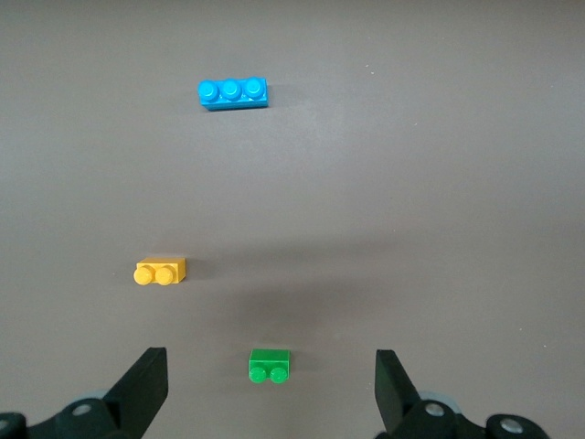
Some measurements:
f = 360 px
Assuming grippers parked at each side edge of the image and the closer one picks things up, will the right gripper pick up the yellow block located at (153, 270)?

No

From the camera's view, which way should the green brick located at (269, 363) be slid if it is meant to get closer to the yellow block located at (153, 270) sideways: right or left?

Left

